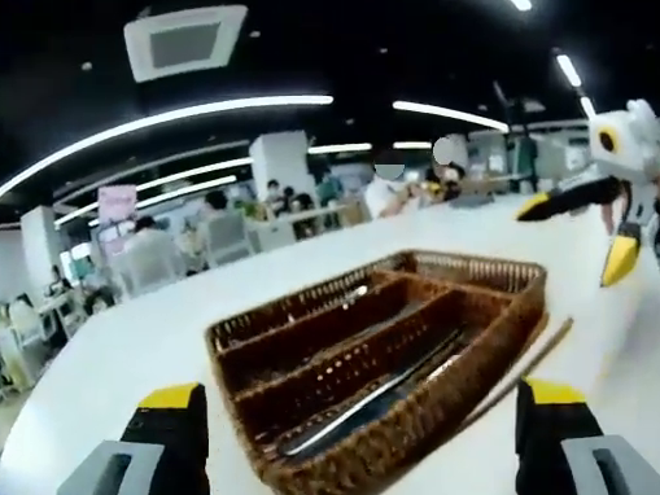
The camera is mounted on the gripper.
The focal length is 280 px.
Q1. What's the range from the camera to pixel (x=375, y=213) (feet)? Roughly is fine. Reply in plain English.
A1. Close to 5 ft.

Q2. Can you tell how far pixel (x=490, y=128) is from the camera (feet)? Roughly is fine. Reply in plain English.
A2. 13 ft.

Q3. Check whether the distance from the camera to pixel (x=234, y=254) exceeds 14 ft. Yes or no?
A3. No

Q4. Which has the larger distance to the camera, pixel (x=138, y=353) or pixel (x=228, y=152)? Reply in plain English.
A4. The farther one is pixel (x=228, y=152).

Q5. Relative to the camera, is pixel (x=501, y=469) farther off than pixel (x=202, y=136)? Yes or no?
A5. No

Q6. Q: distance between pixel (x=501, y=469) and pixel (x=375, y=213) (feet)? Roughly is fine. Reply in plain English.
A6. Somewhere around 5 ft.

